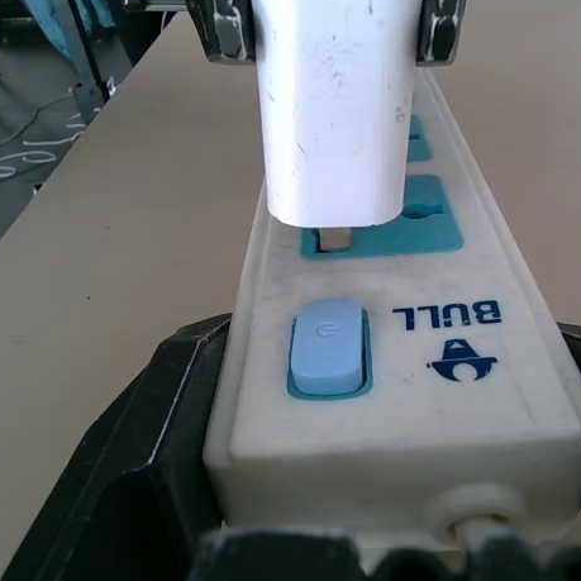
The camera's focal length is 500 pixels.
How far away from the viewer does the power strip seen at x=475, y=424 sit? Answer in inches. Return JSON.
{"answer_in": 2.6}
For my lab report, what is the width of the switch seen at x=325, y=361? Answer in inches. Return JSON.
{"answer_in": 0.4}
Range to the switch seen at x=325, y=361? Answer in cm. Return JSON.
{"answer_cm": 7.2}
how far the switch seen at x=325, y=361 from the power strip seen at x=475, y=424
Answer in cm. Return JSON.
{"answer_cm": 2.2}
